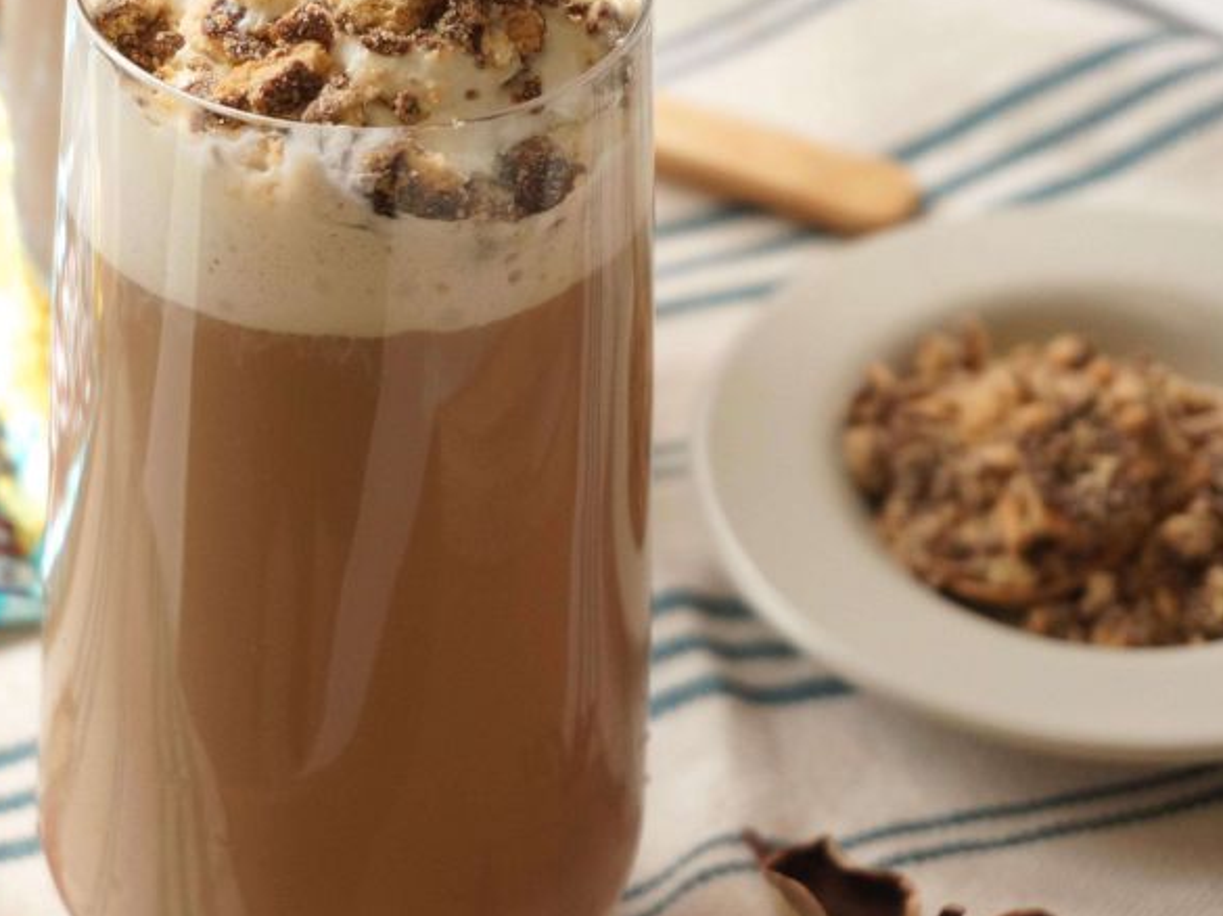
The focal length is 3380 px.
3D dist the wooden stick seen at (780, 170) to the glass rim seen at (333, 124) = 0.20 m.
